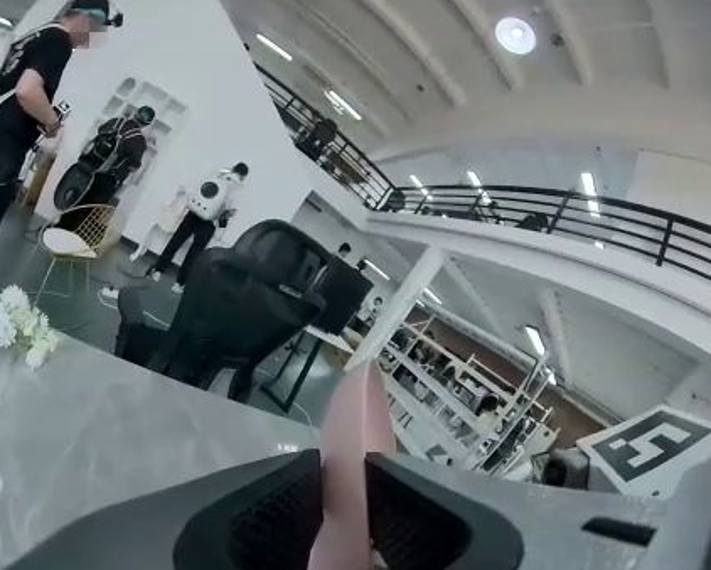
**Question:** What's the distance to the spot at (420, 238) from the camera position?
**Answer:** Close to 415.6 cm.

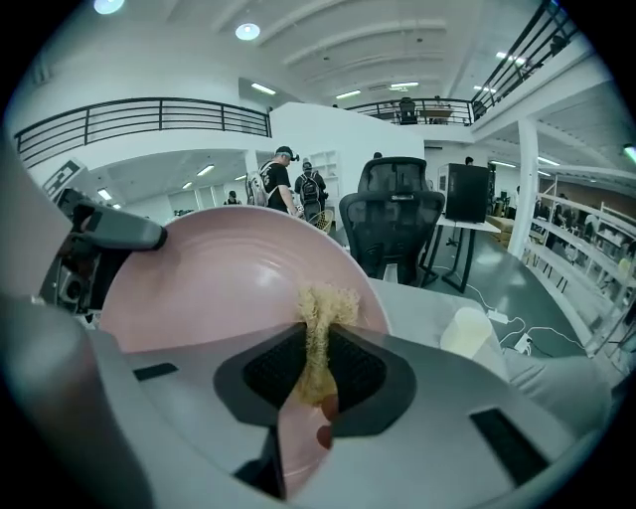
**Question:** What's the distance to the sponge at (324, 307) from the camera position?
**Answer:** Close to 10.8 cm.

